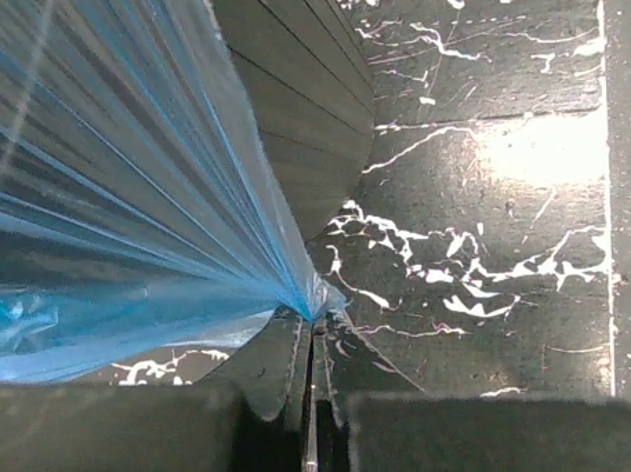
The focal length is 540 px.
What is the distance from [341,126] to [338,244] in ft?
0.31

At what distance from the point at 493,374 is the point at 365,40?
20.4 cm

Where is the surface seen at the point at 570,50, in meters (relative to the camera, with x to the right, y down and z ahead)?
(0.134, -0.097, 0.278)

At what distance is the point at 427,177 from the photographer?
1.002ft

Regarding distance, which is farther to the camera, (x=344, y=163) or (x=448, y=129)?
(x=448, y=129)

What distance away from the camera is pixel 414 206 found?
0.31m

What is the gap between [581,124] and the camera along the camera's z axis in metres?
0.28

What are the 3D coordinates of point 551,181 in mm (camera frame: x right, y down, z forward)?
(125, -29, 283)

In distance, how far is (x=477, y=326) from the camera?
29.9cm

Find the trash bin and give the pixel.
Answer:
(279, 53)

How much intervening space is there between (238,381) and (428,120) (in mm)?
249

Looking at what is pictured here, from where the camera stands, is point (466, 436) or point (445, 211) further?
point (445, 211)

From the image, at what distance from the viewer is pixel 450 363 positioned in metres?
0.30

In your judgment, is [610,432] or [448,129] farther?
[448,129]

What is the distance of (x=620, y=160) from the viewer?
0.903ft

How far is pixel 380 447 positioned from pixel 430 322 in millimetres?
281

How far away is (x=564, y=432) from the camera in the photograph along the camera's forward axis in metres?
0.03

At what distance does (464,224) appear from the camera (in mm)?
299
